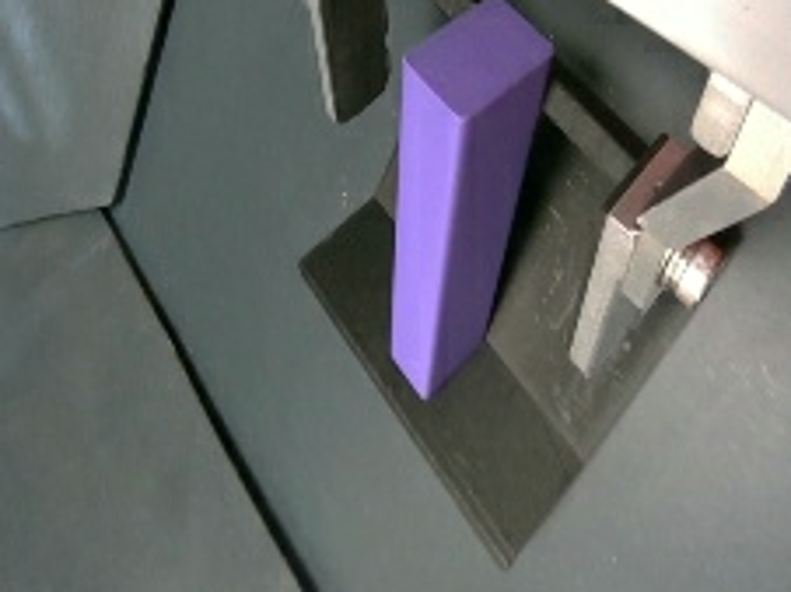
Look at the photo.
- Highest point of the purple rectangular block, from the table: 3.6in
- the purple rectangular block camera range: 4.7in
